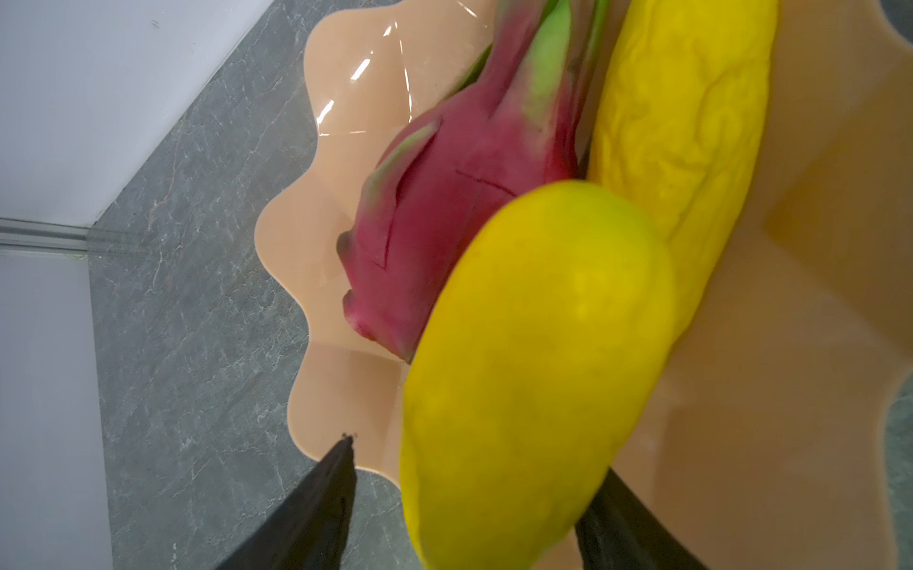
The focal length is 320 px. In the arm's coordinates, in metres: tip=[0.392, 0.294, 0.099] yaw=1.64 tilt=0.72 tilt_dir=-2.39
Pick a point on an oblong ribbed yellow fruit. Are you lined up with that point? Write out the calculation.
Oblong ribbed yellow fruit: pixel (683, 103)
Going straight down, the gripper lands at: (458, 455)
Gap right in the image ≈ 0.060 m
Gap up in the image ≈ 0.090 m
Image right, in the arm's axes = (cos(yaw), sin(yaw)) = (cos(1.64), sin(1.64)) = (-0.069, 0.998)
Image up, in the arm's axes = (-sin(yaw), cos(yaw)) = (-0.998, -0.069)
Move = gap right × image right + gap up × image up = 0.060 × (-0.069, 0.998) + 0.090 × (-0.998, -0.069) = (-0.094, 0.054) m
Target = tip + move = (0.392, 0.294) + (-0.094, 0.054) = (0.298, 0.348) m
Length of the move = √((-0.094)² + 0.054²) = 0.108 m
Lined up (within 0.02 m)? 0.108 ≥ 0.02, so no
